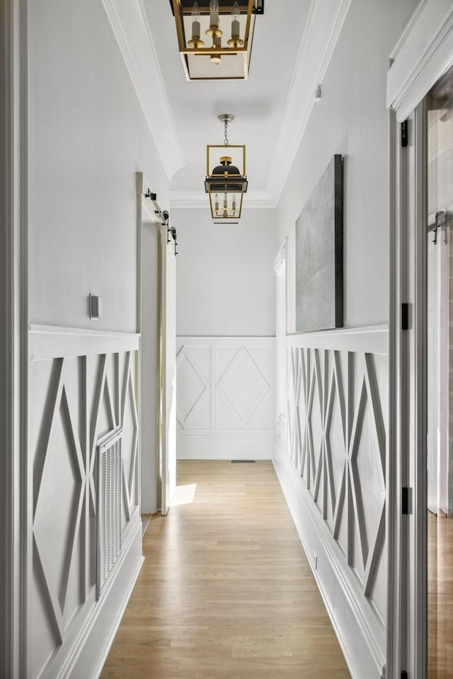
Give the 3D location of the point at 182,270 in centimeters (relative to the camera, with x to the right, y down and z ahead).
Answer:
(-52, -82, 619)

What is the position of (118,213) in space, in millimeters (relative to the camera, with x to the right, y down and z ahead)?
(-553, -644, 2666)

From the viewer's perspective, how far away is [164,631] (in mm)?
2418

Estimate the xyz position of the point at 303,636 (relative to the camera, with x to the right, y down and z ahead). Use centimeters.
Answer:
(35, 136, 238)

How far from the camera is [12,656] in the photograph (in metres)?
1.35

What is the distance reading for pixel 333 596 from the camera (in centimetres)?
251

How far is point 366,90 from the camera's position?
2.04 m

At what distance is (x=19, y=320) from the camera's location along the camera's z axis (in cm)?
139

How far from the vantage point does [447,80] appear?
1.32 metres

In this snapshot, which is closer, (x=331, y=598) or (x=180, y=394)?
(x=331, y=598)

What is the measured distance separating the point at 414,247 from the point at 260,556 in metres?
2.39

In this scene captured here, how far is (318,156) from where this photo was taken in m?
3.11

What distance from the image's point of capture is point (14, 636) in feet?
4.45

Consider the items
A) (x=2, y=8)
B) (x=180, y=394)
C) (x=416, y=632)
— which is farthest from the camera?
(x=180, y=394)

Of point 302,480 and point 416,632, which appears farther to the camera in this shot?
point 302,480

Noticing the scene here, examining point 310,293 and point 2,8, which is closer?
point 2,8

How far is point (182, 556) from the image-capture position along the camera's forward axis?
129 inches

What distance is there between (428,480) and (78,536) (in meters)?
1.27

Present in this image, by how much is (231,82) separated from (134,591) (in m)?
3.20

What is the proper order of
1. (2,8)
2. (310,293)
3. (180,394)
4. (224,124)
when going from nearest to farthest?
(2,8) < (310,293) < (224,124) < (180,394)

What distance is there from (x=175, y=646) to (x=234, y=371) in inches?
155

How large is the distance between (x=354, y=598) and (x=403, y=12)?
216 cm

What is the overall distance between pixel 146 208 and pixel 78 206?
148cm
